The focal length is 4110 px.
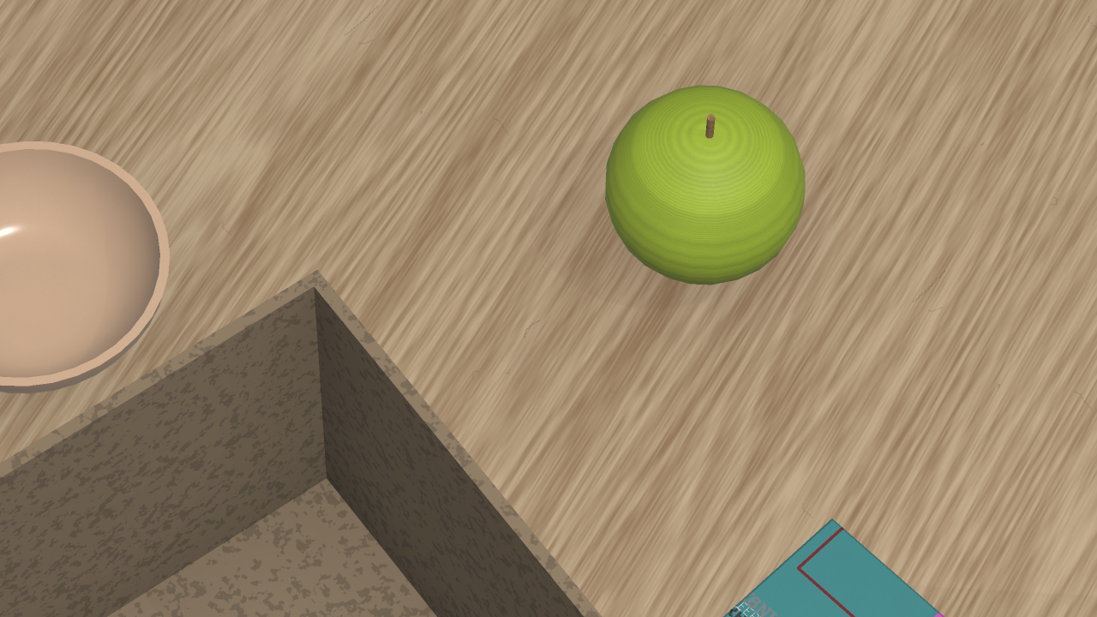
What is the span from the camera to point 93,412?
3.793 ft

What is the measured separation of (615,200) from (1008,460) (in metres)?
0.148

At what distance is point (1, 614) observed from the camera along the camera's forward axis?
3.963ft

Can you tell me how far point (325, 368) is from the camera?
47.78 inches

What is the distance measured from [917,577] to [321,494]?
0.186 meters

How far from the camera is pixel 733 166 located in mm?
1276

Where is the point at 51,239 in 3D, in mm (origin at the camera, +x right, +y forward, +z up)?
(-159, 1320, 22)

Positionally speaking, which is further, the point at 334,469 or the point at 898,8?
the point at 898,8

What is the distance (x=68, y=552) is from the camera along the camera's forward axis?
120.5 cm

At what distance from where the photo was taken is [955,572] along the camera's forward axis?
4.164 ft

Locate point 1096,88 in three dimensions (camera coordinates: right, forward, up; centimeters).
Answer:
(18.1, 136.1, 7.3)

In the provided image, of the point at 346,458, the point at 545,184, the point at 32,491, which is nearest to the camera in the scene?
the point at 32,491

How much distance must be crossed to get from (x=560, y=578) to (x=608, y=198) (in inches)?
7.90

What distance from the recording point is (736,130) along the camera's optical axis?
1281mm

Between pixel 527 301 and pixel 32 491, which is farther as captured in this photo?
pixel 527 301

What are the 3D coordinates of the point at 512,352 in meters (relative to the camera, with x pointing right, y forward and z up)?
(-0.012, 1.306, -0.014)

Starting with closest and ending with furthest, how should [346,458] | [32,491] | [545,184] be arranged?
[32,491], [346,458], [545,184]

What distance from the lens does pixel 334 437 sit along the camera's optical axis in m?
1.246

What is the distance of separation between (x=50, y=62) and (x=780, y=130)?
0.248 m

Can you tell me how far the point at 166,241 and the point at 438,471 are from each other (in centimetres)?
16.4

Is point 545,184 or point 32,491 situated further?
point 545,184

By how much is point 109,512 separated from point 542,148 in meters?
0.221

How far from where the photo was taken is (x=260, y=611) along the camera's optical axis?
4.119 ft
